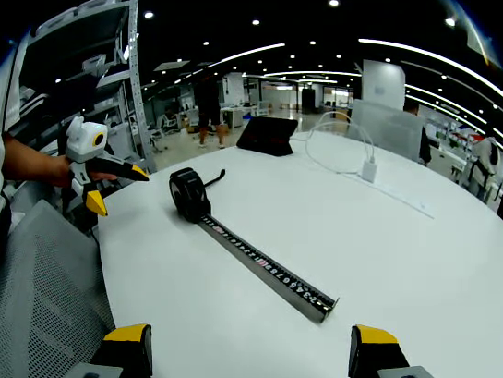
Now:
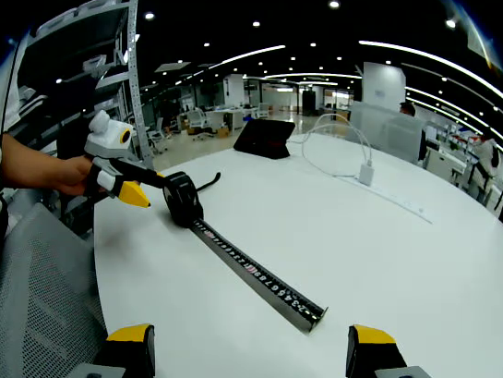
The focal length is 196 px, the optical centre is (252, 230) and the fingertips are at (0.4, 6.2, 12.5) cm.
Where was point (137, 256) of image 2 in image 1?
[144, 252]
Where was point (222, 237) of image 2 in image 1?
[231, 231]
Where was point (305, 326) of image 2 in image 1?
[316, 317]
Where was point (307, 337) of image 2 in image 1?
[318, 328]
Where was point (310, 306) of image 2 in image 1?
[322, 297]
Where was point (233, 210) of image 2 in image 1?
[240, 205]
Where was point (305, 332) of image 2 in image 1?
[317, 323]
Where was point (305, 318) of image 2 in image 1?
[317, 309]
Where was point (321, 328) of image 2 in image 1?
[332, 318]
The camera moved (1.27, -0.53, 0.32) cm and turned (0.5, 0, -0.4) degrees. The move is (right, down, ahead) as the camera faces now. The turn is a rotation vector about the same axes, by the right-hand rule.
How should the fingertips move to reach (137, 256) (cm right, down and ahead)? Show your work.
Same point in image 1: (144, 252)
Lens distortion: too large to triangulate
Depth ≈ 26.9 cm
Right of the camera ≈ -18.2 cm
Down from the camera ≈ 4.1 cm
Offset = (right, down, depth) − fingertips = (-18.2, 4.1, 26.9) − (0.4, 6.2, 12.5) = (-18.6, -2.1, 14.4) cm
Is that point where the fingertips would close? no
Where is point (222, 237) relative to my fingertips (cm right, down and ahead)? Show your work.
Same point in image 1: (231, 231)
Lens distortion: small
With the camera's turn undone = (231, 231) rotated by (-0.5, 0, 0.4) degrees = (231, 233)
Parallax in x = 231 − 222 = 9 px, too small to triangulate
Depth ≈ 28.6 cm
Right of the camera = (x − centre x) × depth ÷ focal length = (222 − 252) × 28.6 ÷ 196 = -4.4 cm
Down from the camera = (y − centre y) × depth ÷ focal length = (237 − 230) × 28.6 ÷ 196 = 1.0 cm
Offset = (right, down, depth) − fingertips = (-4.4, 1.0, 28.6) − (0.4, 6.2, 12.5) = (-4.8, -5.2, 16.1) cm
Is that point where the fingertips would close? no
